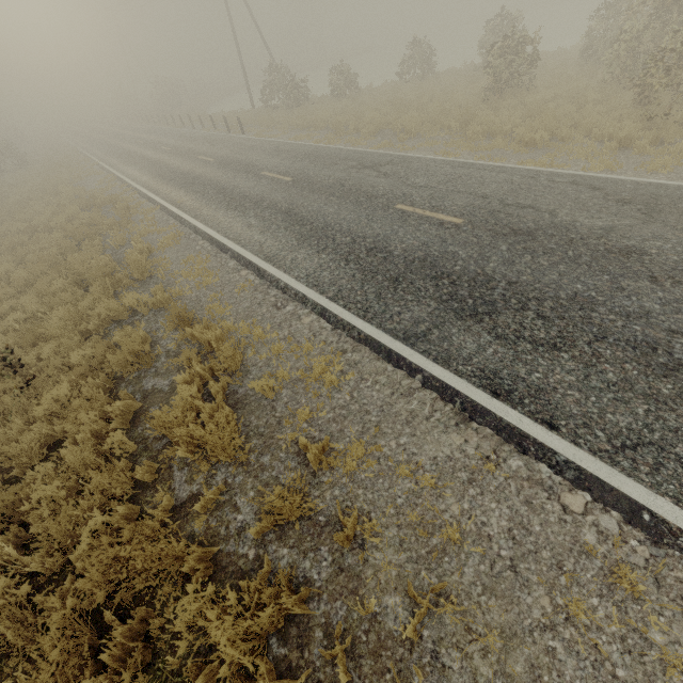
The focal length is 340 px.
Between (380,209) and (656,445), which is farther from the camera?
(380,209)

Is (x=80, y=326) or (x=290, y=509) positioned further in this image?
(x=80, y=326)

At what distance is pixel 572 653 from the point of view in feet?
8.81

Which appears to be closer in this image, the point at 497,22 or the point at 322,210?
the point at 322,210

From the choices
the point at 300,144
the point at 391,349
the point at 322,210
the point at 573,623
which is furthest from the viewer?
the point at 300,144

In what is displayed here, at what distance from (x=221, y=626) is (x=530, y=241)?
7205 mm

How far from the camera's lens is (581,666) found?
2.63 meters

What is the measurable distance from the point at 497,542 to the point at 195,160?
67.4ft

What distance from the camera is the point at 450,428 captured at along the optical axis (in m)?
4.26

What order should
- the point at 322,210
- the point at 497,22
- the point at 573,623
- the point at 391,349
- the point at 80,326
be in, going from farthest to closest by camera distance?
the point at 497,22
the point at 322,210
the point at 80,326
the point at 391,349
the point at 573,623

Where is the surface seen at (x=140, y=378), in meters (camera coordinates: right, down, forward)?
(-3.67, 0.67, 6.24)

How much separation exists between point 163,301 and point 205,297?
2.95 ft

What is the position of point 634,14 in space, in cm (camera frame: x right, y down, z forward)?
(1056, -1179, 1231)

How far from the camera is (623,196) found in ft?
23.3

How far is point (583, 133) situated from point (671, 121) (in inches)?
80.6

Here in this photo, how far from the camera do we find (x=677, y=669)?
8.29 ft

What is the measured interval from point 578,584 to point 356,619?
1976 mm

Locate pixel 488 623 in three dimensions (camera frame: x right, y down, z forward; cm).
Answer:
(125, 240, 290)

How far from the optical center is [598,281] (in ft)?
17.4

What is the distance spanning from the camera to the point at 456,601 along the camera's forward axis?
300cm

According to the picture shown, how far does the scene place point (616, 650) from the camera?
2652 millimetres
